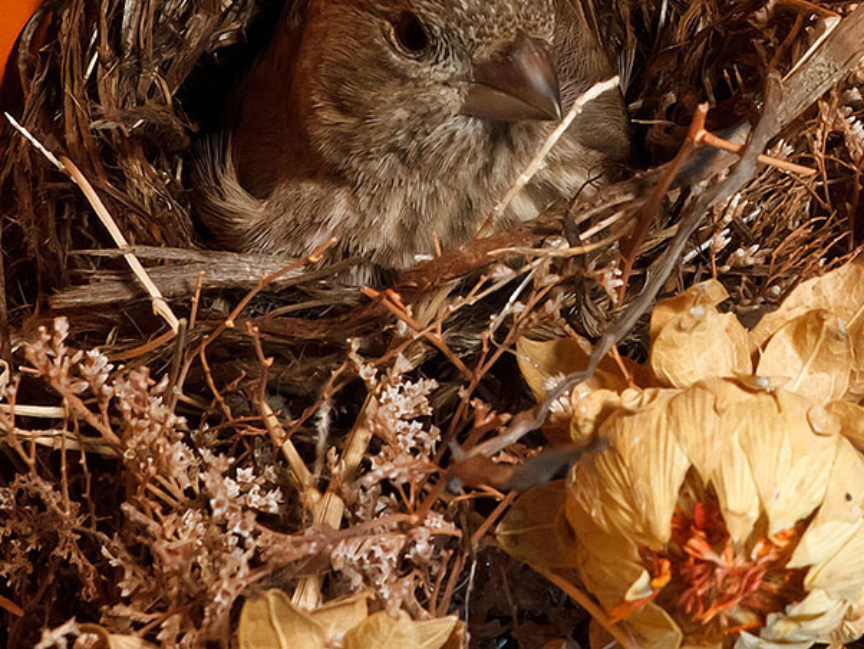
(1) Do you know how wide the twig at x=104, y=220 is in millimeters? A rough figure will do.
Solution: 1 millimetre
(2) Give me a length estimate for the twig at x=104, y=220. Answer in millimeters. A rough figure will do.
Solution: 23 millimetres
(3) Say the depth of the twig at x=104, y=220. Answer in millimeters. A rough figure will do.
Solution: 175 millimetres
